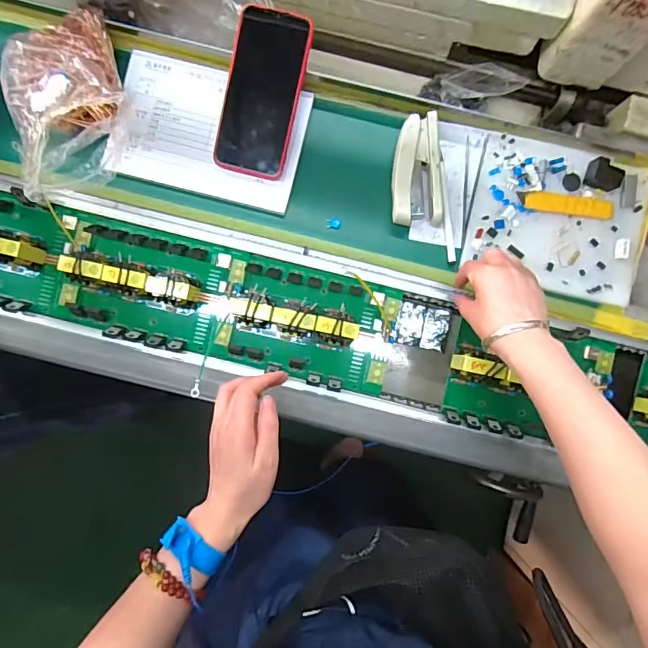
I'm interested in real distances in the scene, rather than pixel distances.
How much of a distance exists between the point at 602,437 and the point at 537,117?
475 millimetres

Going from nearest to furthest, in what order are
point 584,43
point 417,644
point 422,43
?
point 417,644, point 584,43, point 422,43

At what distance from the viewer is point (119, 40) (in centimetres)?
51.2

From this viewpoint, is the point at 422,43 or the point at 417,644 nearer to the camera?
the point at 417,644

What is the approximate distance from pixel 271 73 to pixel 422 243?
240mm

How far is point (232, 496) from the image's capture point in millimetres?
380

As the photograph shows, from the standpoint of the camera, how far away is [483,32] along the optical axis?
534 mm

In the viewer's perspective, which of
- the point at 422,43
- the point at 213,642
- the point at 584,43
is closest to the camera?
the point at 213,642

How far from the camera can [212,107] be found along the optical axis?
519 millimetres

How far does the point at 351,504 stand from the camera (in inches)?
29.08

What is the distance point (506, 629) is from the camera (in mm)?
416

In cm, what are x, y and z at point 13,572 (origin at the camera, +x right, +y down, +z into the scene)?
(-91.8, 73.5, 136.5)

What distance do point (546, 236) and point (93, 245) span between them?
19.89 inches

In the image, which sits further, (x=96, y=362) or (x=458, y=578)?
(x=96, y=362)

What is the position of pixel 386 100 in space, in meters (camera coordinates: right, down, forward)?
(0.068, -0.244, 0.511)

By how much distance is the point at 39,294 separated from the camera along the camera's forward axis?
0.524m

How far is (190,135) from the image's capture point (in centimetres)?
52.2

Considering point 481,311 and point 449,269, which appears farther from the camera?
point 449,269

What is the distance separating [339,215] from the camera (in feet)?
1.710

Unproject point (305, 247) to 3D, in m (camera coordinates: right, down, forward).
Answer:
(-0.020, -0.084, 0.515)

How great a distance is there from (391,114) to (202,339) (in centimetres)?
32.9

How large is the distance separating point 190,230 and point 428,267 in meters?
0.267

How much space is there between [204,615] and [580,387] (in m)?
0.407
